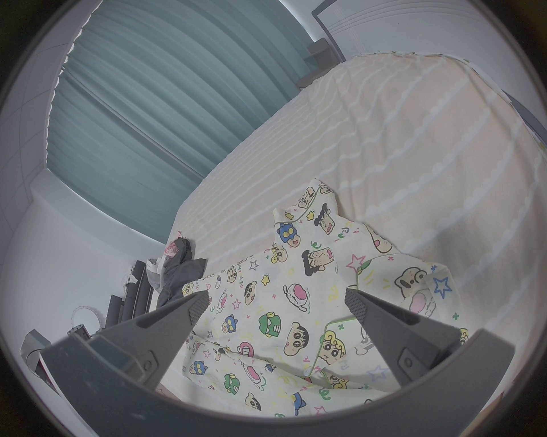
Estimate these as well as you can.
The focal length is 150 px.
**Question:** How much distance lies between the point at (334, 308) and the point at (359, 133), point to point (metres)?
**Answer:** Around 0.378 m

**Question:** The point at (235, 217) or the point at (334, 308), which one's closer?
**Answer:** The point at (334, 308)

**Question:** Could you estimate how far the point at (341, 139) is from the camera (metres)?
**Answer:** Around 0.338 m

